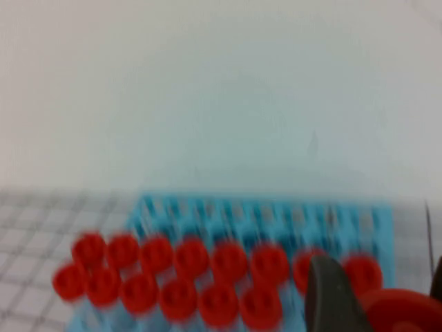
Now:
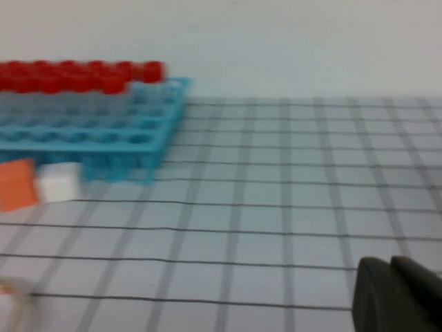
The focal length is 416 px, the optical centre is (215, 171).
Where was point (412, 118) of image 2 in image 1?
out of view
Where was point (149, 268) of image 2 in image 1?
out of view
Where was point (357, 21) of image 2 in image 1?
out of view
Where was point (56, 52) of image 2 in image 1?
[202, 171]
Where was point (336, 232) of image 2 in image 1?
out of view
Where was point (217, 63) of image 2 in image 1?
[436, 190]
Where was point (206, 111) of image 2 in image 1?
[422, 267]
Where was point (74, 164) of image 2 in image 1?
out of view
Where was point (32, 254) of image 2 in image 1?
out of view
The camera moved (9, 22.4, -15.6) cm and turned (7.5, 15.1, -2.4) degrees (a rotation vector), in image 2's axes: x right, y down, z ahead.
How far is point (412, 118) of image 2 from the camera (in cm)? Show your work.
In image 1: out of view, so can't triangulate
Depth ≈ 52.5 cm
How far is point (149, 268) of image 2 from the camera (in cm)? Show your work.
In image 1: out of view, so can't triangulate
Depth ≈ 32.2 cm
